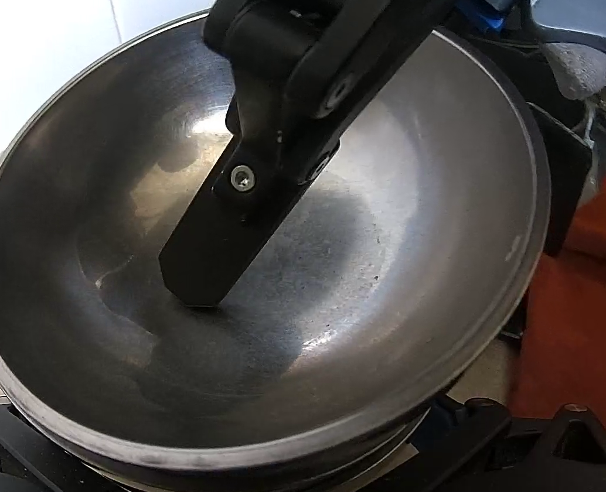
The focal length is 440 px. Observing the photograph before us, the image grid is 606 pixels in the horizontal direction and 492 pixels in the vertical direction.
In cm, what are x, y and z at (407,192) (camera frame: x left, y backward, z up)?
(-3.3, -13.3, 1.7)

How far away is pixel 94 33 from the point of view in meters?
0.348

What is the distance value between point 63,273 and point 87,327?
0.063ft

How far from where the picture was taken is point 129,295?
126mm

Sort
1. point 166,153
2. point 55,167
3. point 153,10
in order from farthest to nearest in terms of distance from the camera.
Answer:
point 153,10
point 166,153
point 55,167

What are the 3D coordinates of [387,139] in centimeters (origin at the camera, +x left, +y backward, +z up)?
(-2.8, -14.1, 3.5)

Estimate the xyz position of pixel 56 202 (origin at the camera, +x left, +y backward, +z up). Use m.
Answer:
(0.077, -0.122, 0.015)

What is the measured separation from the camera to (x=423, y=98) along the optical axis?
0.424ft

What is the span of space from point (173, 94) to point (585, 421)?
0.160 meters

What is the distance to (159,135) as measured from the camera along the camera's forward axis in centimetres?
14.9

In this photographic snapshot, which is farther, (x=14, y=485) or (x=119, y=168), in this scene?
(x=119, y=168)

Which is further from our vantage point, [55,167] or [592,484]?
[55,167]

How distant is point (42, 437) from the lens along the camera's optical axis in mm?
69

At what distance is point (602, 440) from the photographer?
6.8 cm

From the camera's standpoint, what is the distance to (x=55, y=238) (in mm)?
119

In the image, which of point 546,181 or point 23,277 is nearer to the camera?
point 546,181

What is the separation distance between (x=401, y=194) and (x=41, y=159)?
0.374 feet

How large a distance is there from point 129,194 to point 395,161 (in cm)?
9.0

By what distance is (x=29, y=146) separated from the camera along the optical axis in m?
0.116

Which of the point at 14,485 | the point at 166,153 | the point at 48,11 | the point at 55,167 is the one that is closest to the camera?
the point at 14,485

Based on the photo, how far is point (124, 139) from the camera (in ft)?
0.465

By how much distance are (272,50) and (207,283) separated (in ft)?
0.229

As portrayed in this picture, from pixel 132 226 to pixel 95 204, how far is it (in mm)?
15
